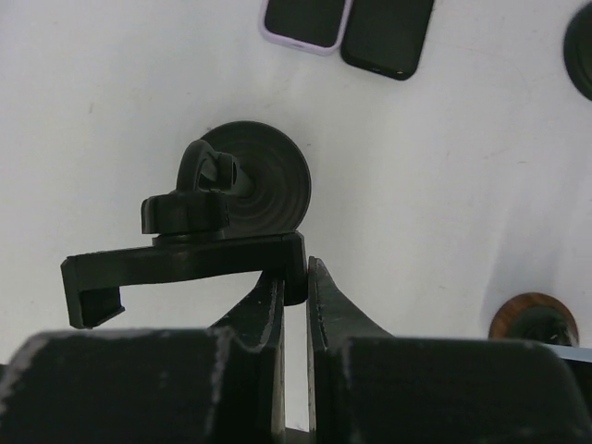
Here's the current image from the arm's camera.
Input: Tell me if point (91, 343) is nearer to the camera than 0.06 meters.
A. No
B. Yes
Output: B
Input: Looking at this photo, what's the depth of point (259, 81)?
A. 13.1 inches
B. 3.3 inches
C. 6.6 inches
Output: A
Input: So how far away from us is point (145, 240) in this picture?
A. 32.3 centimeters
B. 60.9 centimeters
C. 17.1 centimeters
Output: A
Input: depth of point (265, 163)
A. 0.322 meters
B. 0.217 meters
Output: A
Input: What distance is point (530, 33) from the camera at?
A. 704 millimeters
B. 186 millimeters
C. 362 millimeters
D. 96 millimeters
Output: C
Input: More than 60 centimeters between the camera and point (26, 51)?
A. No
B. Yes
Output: A
